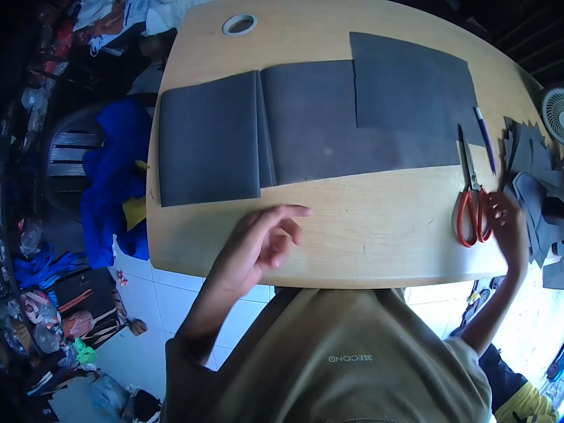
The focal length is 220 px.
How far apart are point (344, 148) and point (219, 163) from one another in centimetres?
18.1

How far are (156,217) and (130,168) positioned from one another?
526mm

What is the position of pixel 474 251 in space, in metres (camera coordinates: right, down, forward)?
(0.347, 0.071, 0.270)

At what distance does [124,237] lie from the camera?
640 millimetres

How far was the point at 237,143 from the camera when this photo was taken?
0.298 meters

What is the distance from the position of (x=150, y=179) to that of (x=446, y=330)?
177.7 centimetres

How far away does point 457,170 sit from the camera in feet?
0.898

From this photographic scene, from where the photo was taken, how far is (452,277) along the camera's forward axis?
0.935 feet

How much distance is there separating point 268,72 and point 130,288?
166.4 cm

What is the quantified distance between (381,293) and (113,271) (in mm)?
1805

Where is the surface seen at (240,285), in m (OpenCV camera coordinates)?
(-0.049, 0.086, 0.240)

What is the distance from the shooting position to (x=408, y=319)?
254 mm

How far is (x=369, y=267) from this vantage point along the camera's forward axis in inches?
11.93

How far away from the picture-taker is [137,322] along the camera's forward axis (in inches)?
46.77

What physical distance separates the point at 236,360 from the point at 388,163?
1.099ft

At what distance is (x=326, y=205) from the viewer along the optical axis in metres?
0.304

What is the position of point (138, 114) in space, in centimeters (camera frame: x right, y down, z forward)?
(-57.3, -38.3, 65.2)

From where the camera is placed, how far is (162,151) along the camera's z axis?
30.5 centimetres
